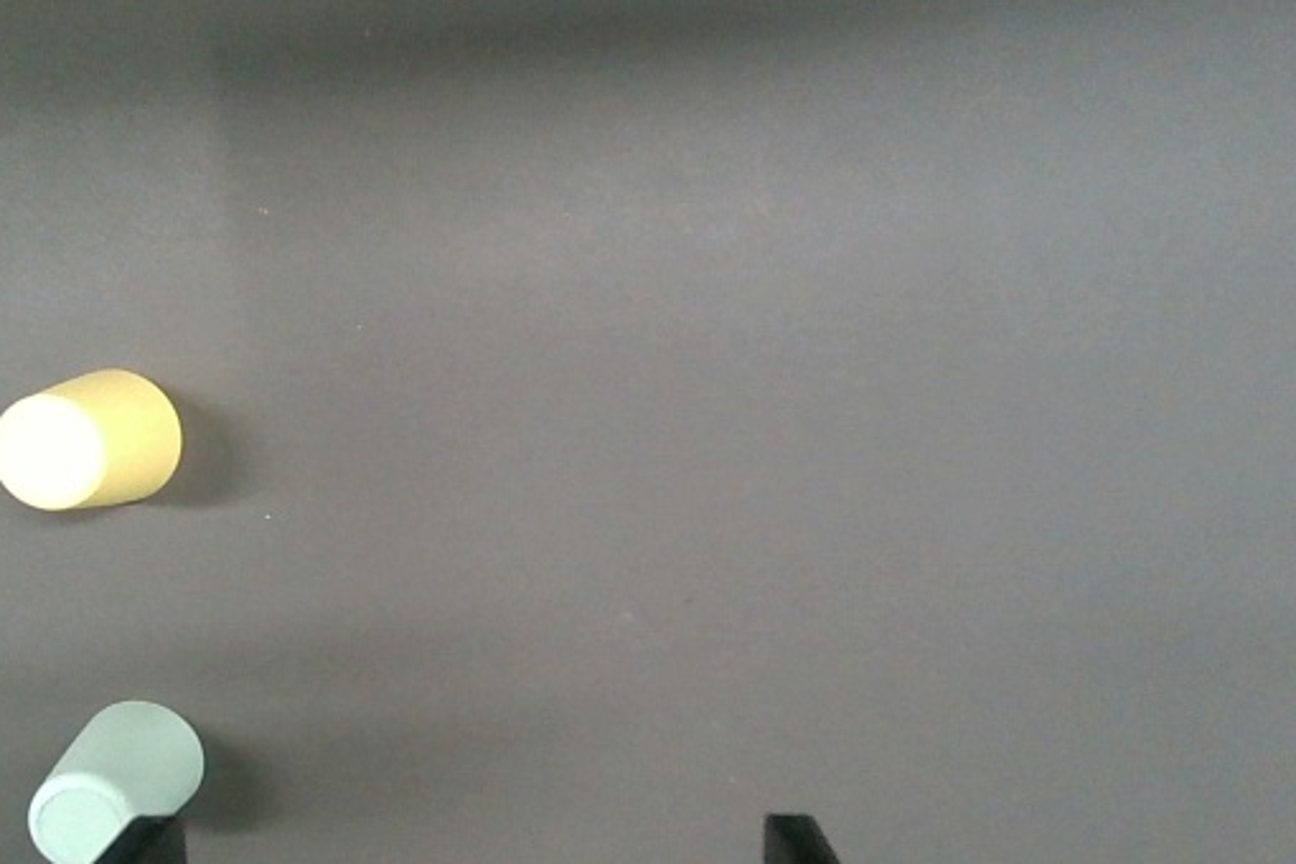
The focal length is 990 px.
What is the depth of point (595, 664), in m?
0.586
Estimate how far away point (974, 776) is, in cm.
60.1
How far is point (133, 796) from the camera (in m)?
0.517
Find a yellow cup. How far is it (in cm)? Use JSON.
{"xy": [80, 440], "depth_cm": 47.8}
